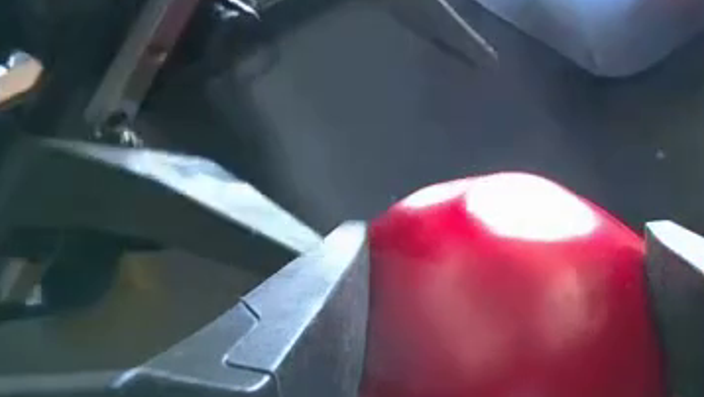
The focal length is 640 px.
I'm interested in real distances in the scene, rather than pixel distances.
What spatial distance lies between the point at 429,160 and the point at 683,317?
10.32 inches

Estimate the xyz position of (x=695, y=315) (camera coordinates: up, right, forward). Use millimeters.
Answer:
(-16, 46, 81)

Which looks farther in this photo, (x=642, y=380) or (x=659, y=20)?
(x=659, y=20)

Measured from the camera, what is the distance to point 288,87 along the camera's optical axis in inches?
17.88

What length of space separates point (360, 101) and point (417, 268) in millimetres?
312

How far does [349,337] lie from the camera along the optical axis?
89 mm

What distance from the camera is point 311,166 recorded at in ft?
1.255

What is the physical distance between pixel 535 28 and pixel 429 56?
0.257ft

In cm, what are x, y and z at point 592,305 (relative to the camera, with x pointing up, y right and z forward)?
(-1.6, 3.6, 9.3)

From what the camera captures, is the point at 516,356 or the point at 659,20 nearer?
the point at 516,356

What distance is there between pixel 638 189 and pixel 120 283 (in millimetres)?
278

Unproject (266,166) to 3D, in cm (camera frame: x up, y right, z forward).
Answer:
(2.0, -5.0, 40.0)

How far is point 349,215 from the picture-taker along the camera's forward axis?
34.2cm

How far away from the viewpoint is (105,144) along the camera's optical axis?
0.543ft

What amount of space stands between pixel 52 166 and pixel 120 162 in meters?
0.014

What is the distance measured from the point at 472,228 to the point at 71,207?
0.316ft

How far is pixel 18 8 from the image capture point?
0.516ft

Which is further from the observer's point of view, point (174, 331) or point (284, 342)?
point (174, 331)

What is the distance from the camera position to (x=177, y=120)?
1.573 ft

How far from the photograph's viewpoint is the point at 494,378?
93mm

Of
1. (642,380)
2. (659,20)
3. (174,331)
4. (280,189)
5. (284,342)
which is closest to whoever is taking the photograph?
(284,342)

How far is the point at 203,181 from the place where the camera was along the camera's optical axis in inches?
6.45

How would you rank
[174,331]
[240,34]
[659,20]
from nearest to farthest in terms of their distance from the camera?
[659,20]
[174,331]
[240,34]
